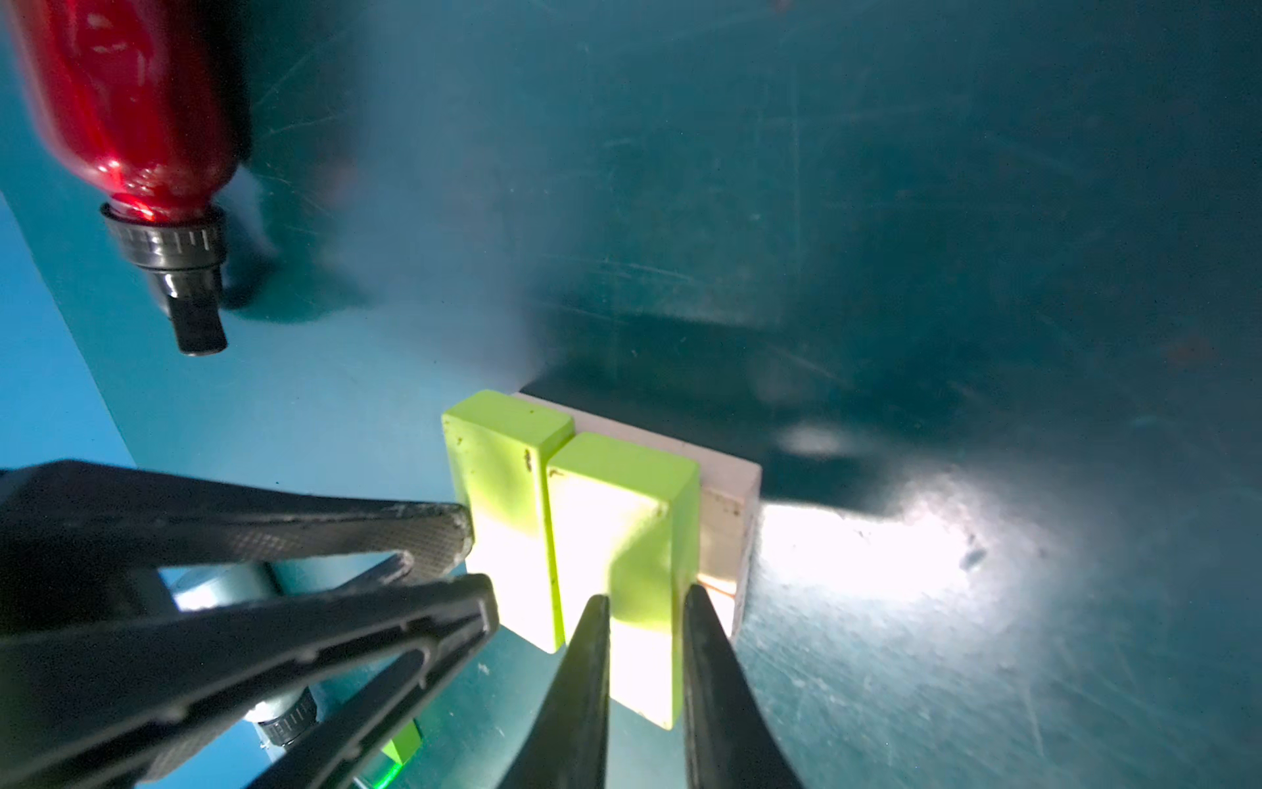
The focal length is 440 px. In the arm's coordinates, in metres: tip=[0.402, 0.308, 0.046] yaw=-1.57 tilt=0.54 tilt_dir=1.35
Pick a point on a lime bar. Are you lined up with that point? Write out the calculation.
Lime bar: pixel (624, 491)
Spot straight below the gripper: (629, 617)
Gap right in the picture: about -0.001 m
Gap up in the picture: about 0.030 m
Picture right, in the arm's axes = (cos(yaw), sin(yaw)) = (cos(-1.57), sin(-1.57)) = (0.001, -1.000)
Picture up, in the arm's axes = (-sin(yaw), cos(yaw)) = (1.000, 0.001)
Move = gap right * picture right + gap up * picture up = -0.001 * (0.001, -1.000) + 0.030 * (1.000, 0.001) = (0.030, 0.001) m
Target = tip + move = (0.402, 0.308) + (0.030, 0.001) = (0.432, 0.309) m
Distance to move = sqrt(0.030^2 + 0.001^2) = 0.030 m
Lined up (within 0.02 m)? 0.030 >= 0.02, so no
